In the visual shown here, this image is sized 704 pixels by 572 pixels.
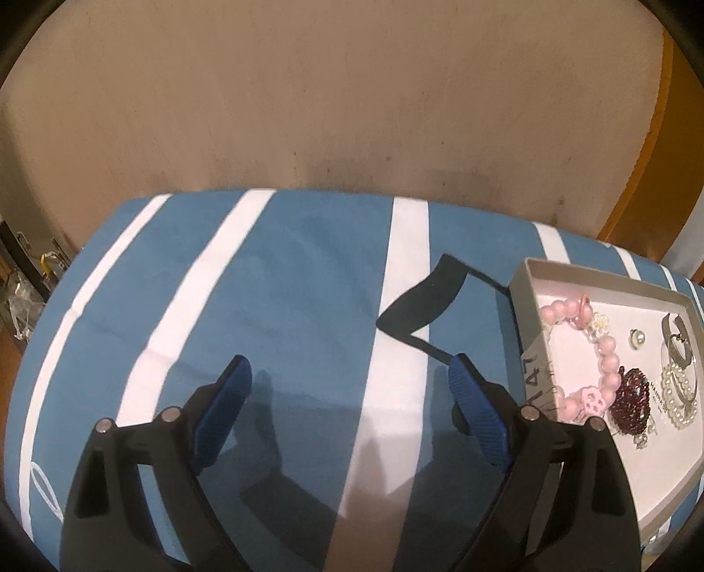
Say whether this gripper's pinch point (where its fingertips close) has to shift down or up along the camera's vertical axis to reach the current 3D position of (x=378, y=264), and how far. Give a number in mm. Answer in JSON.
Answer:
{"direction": "up", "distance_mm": 49}

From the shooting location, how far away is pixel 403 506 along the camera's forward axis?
0.276 ft

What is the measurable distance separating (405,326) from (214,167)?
272 mm

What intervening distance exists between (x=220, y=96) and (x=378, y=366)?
271 millimetres

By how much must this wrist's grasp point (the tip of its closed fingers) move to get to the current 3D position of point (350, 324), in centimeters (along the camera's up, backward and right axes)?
(1.5, -1.1, 0.0)

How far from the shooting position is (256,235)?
18.6 cm

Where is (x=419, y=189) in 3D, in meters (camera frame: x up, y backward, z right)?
(0.098, -0.253, 0.068)

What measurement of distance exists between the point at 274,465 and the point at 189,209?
0.227m

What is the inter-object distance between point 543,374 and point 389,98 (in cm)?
22.5

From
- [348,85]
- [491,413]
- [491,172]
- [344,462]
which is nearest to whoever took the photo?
[491,413]

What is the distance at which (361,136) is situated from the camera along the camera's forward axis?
0.219 meters

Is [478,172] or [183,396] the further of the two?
[478,172]

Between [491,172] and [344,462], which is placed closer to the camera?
[344,462]

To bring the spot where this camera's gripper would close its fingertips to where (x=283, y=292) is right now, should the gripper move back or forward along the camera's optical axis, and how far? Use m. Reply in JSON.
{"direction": "forward", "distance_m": 0.024}

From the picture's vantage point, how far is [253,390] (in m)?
0.118

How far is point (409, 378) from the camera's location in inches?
4.80

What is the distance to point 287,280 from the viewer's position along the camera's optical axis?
160mm

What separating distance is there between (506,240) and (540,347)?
0.355ft

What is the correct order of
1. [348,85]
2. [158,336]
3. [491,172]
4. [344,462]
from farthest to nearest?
1. [491,172]
2. [348,85]
3. [158,336]
4. [344,462]

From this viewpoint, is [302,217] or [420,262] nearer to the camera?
[420,262]

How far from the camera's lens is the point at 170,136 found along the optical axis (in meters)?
0.224

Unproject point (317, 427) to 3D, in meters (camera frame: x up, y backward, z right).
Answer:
(-0.062, -0.108, -0.015)

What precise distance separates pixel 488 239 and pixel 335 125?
6.46 inches

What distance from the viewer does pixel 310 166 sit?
25.2cm

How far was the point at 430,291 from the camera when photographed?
154 millimetres

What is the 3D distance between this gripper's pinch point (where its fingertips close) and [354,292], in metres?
0.040

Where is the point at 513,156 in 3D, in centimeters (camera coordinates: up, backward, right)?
(12.4, -19.9, 15.3)
